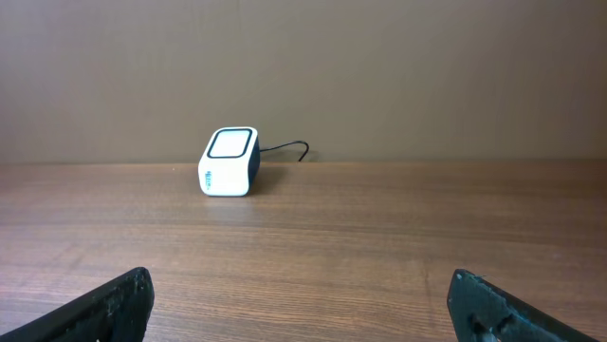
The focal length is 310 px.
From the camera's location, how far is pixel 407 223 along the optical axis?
426 millimetres

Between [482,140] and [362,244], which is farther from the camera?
[482,140]

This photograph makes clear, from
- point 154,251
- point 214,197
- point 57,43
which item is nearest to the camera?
point 154,251

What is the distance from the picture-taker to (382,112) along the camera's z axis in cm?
59.3

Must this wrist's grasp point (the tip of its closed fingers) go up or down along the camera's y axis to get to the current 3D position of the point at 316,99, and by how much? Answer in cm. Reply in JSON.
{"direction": "up", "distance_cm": 17.3}

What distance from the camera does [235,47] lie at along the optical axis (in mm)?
583

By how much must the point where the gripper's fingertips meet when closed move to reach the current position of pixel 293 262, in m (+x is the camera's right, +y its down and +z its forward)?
(-0.008, 0.077, 0.277)

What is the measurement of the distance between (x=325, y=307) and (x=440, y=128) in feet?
1.409

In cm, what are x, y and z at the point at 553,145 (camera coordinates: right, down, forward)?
(47.2, -4.5, 56.9)

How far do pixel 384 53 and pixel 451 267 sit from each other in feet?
1.236

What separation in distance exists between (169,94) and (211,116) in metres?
0.100

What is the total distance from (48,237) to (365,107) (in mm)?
570

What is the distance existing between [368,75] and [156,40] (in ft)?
1.366

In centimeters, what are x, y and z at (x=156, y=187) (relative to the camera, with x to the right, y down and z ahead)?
(-27.7, 3.4, 58.8)

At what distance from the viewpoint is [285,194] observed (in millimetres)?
525

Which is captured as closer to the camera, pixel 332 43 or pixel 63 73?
pixel 332 43

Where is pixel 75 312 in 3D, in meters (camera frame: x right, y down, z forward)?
(-0.048, 0.030, 0.065)

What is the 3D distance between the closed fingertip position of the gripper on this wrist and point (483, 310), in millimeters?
50

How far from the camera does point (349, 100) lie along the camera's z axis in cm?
59.3

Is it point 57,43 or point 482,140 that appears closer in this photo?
point 482,140

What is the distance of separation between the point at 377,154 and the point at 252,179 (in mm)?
262

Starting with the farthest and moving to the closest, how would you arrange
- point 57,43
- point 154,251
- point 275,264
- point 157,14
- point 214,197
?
point 57,43 → point 157,14 → point 214,197 → point 154,251 → point 275,264

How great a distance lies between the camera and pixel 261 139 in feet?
2.156

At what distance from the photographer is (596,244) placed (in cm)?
36.0

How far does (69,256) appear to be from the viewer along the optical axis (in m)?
0.416

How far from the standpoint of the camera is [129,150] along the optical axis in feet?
2.366

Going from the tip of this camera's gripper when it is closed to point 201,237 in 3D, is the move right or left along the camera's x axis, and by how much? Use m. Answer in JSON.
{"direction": "left", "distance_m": 0.139}
